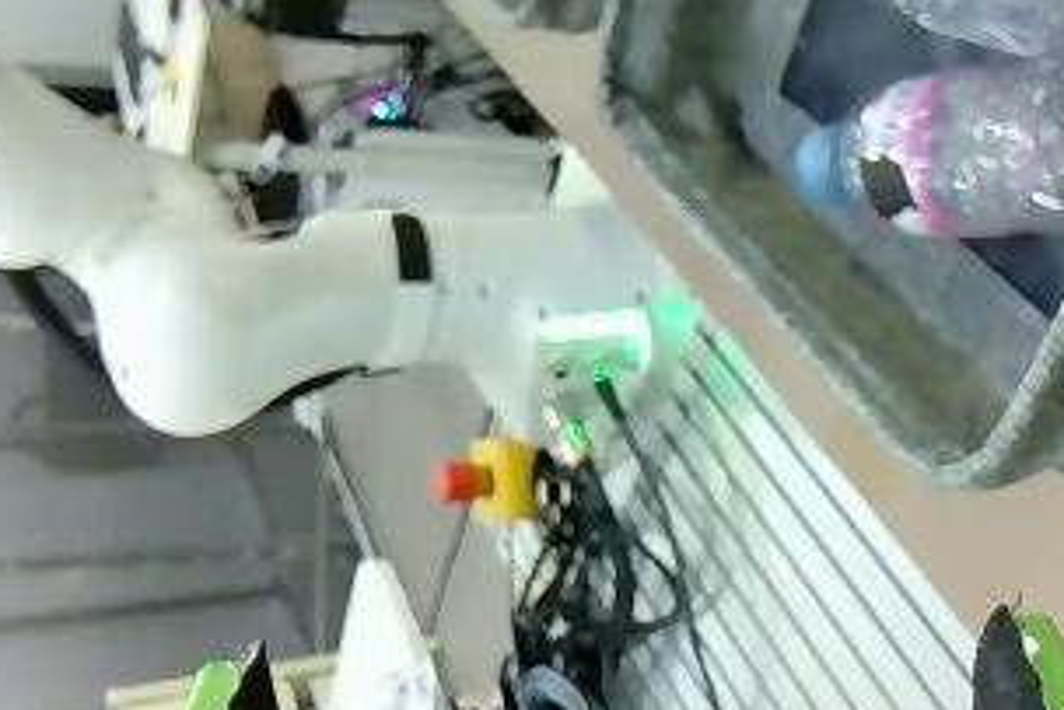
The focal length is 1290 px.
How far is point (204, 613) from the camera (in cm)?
376.2
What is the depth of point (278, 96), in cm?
261.1
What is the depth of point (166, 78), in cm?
246.6
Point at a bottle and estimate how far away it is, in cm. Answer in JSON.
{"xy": [981, 148], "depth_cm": 39.3}
